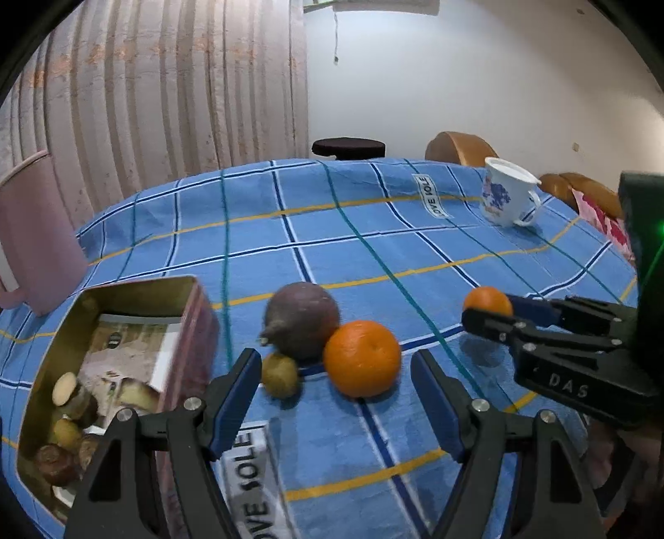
Suppose the blue-patterned cup gets bumped leftward in the photo. Does that move it toward the centre?
=> Yes
Would a student be correct in claiming the camera is closer to the big orange at pixel (360, 354) than to the blue-patterned cup?
=> Yes
Would sliding the big orange at pixel (360, 354) a little leftward in the image bring it nearer to the blue-patterned cup?
=> No
